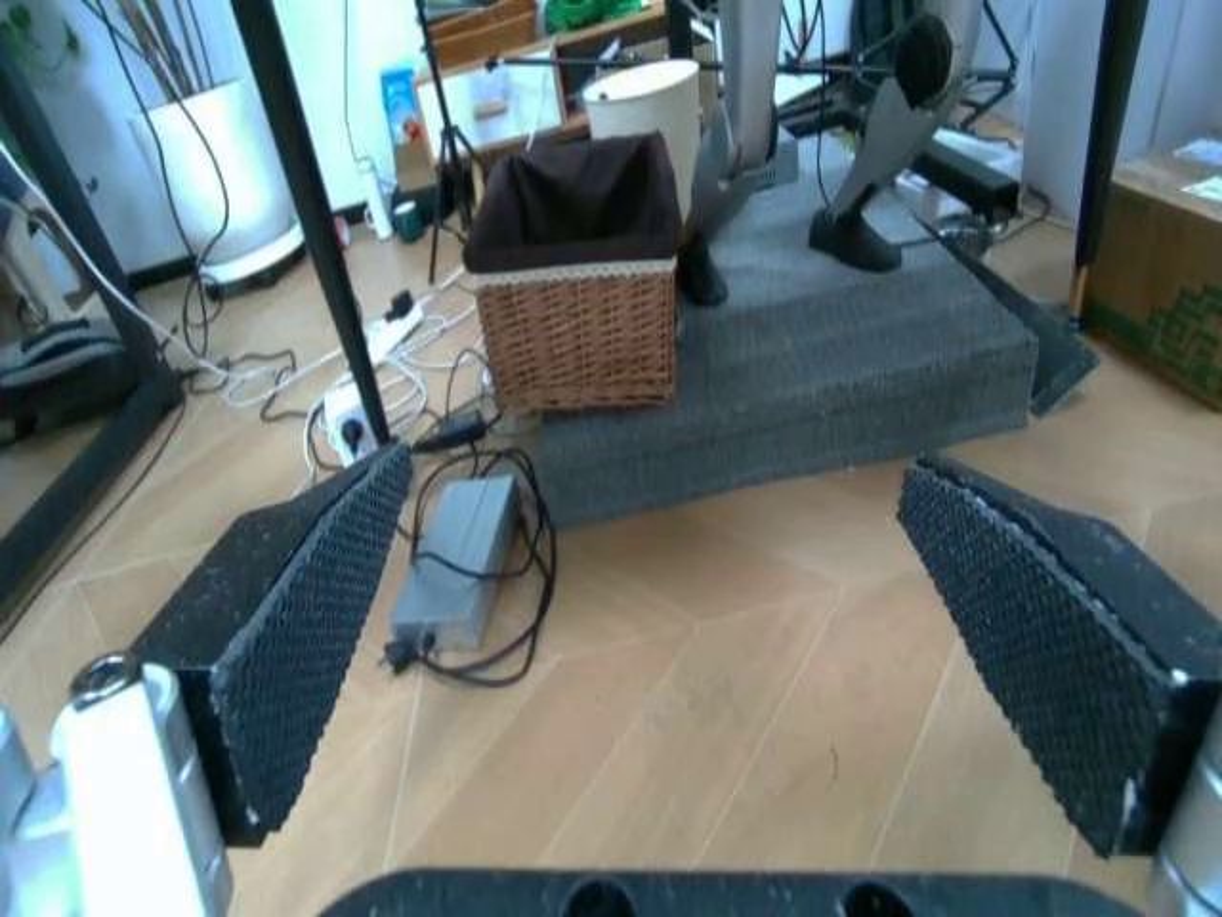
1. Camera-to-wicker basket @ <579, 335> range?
96 centimetres
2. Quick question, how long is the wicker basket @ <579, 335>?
29 centimetres
